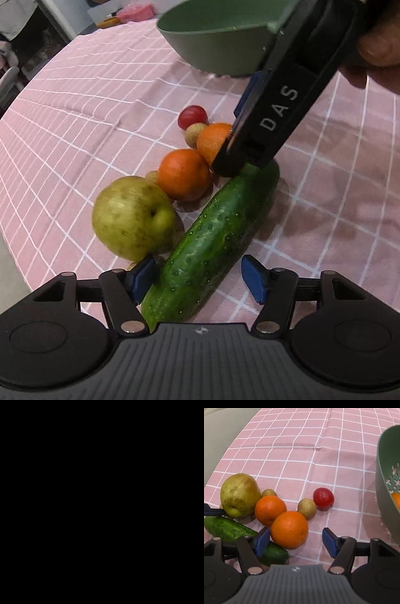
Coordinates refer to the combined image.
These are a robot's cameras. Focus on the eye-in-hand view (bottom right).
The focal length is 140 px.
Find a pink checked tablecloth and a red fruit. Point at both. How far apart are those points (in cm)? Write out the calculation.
Pink checked tablecloth: pixel (308, 433), depth ≈ 28.6 cm
Red fruit: pixel (324, 498), depth ≈ 18.2 cm
Offset across the image ≈ 14.3 cm
Depth offset = 28.6 - 18.2 = 10.4 cm
Total distance = sqrt(offset across the image^2 + depth offset^2) = sqrt(14.3^2 + 10.4^2) = 17.7 cm
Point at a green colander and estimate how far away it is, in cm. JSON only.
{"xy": [390, 450], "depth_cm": 16.6}
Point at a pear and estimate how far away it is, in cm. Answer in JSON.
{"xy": [238, 494], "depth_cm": 16.8}
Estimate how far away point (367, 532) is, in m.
0.167
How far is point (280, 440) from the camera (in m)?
0.291
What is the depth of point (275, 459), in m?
0.265
